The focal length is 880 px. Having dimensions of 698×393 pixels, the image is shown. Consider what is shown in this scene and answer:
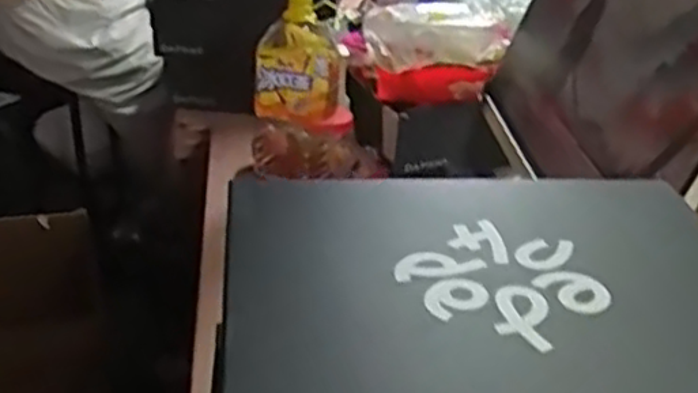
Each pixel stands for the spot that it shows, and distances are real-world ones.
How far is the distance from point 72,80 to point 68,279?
0.412 m

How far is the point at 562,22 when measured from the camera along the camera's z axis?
120.4cm

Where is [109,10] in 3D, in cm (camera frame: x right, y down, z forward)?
(-51.3, -39.9, 186.8)

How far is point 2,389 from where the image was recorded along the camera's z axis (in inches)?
63.11

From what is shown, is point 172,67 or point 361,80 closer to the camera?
point 361,80

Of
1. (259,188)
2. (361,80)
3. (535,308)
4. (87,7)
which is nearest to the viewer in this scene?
(535,308)

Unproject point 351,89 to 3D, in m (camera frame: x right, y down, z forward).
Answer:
(0.004, -0.175, 1.420)

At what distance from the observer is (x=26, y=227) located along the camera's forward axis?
161.1 cm

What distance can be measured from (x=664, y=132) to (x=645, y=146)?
3.4 centimetres

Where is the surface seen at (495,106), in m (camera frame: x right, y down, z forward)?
(0.221, -0.135, 1.316)

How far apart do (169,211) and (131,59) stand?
43.1 cm

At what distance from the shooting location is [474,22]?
145.8cm

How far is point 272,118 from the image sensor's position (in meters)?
1.199

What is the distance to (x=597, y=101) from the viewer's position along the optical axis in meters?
1.019

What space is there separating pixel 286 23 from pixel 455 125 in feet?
1.165

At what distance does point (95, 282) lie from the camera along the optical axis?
1637 millimetres

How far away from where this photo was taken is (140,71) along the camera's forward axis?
193.1cm

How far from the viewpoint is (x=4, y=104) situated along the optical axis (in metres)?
2.158

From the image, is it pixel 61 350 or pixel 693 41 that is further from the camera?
pixel 61 350

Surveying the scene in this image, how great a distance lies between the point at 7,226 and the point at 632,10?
1.154m

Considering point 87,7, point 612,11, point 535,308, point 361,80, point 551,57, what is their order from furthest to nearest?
point 87,7
point 361,80
point 551,57
point 612,11
point 535,308

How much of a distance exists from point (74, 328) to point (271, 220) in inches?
45.81
